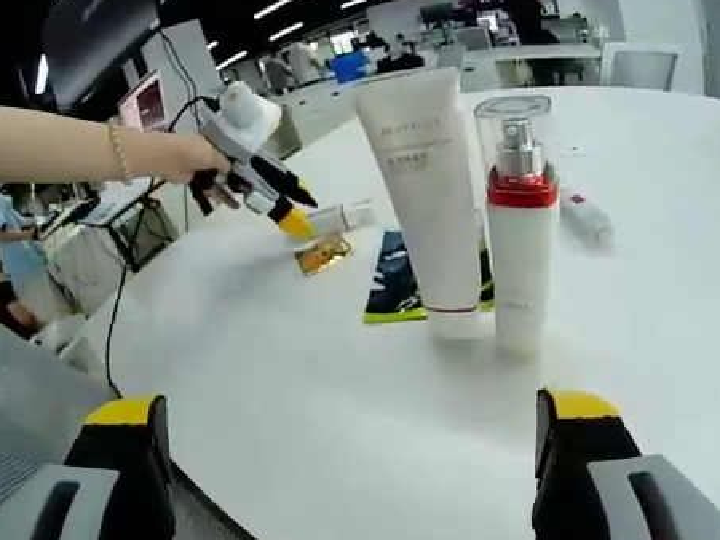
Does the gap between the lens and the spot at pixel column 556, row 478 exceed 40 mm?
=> Yes.
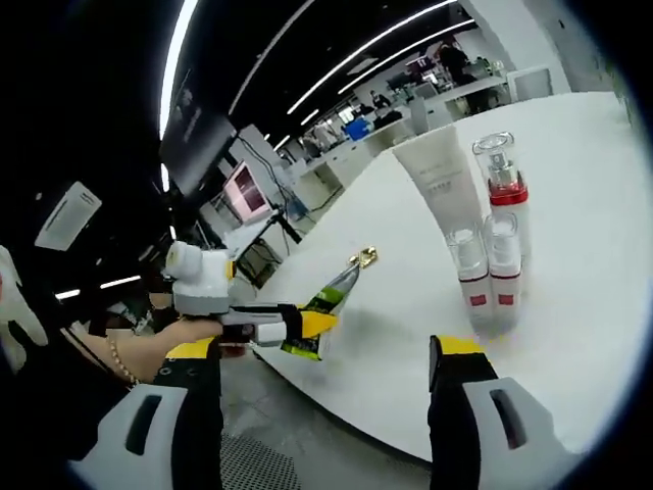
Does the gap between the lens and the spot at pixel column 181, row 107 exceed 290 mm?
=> Yes.
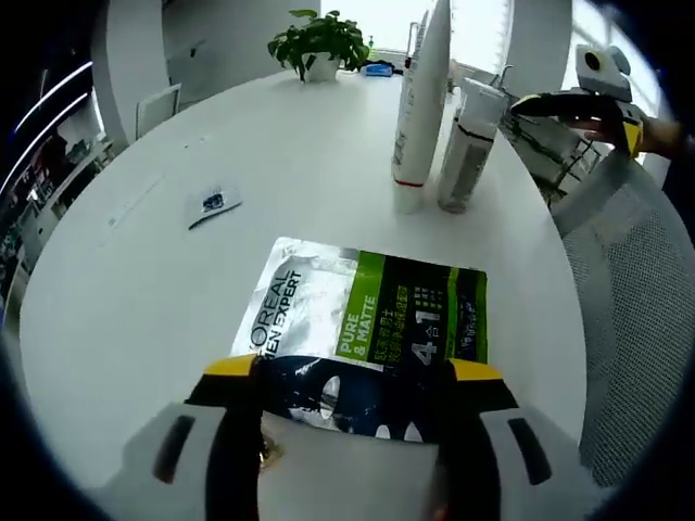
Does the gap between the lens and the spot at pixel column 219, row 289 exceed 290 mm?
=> No.
